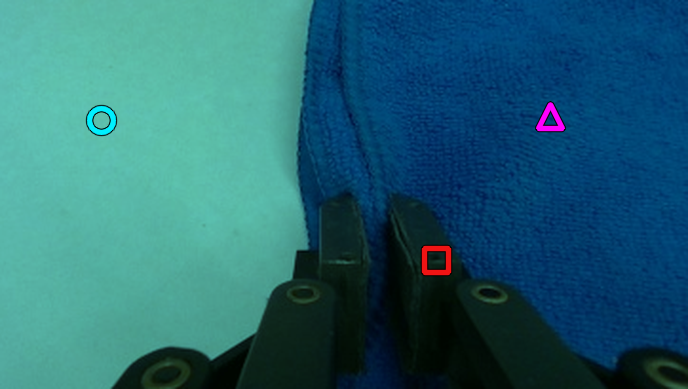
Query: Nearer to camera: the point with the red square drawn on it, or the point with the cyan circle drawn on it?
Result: the point with the red square drawn on it
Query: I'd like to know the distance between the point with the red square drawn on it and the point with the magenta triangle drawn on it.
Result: Roughly 0.071 m in a straight line.
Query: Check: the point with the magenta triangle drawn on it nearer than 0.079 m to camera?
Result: No
